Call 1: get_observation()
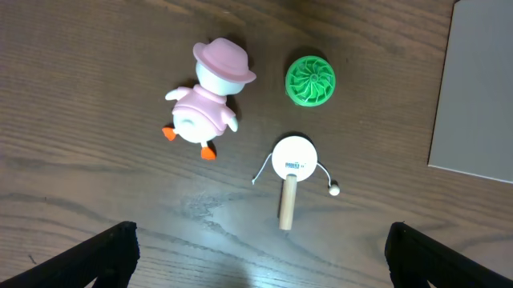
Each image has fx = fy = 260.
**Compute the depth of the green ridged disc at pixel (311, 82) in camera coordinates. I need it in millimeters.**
roughly 260 millimetres

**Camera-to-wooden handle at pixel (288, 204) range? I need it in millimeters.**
roughly 281 millimetres

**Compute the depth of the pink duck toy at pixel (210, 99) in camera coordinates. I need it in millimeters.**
roughly 251 millimetres

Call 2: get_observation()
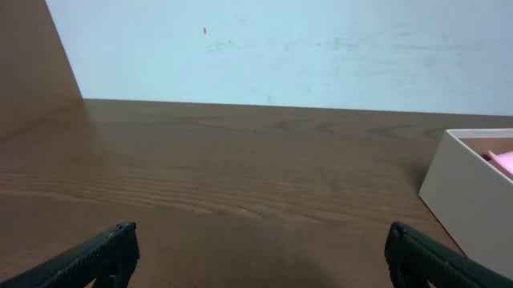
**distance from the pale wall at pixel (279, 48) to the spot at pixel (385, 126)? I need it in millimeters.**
roughly 268 millimetres

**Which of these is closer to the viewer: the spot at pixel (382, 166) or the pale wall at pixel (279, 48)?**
the spot at pixel (382, 166)

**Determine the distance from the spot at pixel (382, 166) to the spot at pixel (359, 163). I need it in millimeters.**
roughly 36 millimetres

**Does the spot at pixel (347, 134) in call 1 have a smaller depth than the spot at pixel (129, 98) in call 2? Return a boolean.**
true

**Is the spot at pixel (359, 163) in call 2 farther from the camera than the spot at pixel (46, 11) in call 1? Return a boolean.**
true

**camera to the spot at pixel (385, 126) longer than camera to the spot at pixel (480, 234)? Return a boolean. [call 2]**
true

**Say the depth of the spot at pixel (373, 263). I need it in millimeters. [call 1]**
roughly 305 millimetres

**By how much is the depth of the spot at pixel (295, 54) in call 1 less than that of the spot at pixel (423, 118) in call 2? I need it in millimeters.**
266 millimetres

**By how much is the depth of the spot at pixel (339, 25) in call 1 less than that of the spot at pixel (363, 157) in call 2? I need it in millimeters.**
144 millimetres

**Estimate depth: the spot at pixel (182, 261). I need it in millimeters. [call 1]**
roughly 299 millimetres

